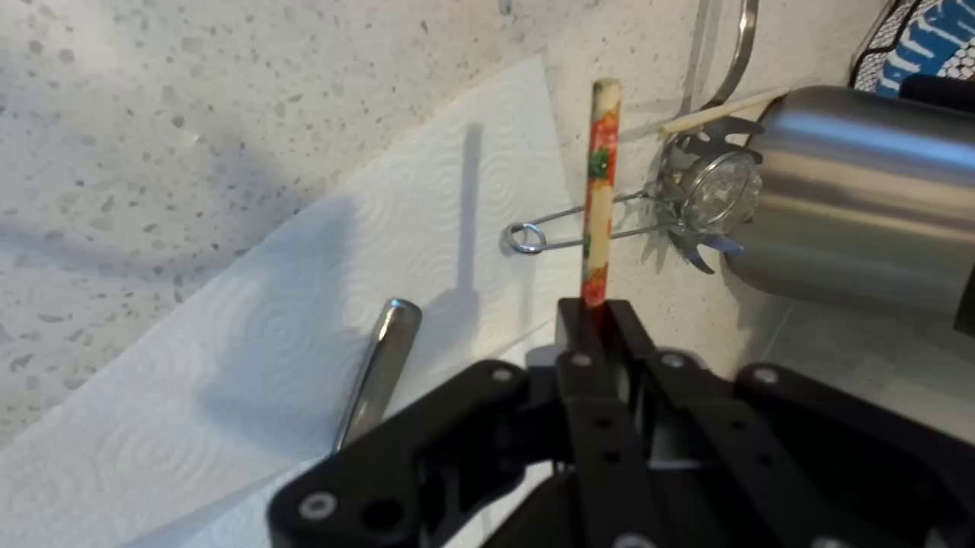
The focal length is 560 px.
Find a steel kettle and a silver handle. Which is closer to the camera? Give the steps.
Steel kettle: pixel (853, 199), depth ≈ 37.0 cm
Silver handle: pixel (381, 365), depth ≈ 21.0 cm
Compare the depths: 21.0 < 37.0
Closer to the camera: silver handle
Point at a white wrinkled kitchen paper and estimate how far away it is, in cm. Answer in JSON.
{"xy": [229, 320], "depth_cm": 16.9}
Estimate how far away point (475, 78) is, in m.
0.207
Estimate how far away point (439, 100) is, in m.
0.199
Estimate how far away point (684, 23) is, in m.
0.293
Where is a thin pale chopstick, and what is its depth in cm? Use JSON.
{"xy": [599, 191], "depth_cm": 15.5}
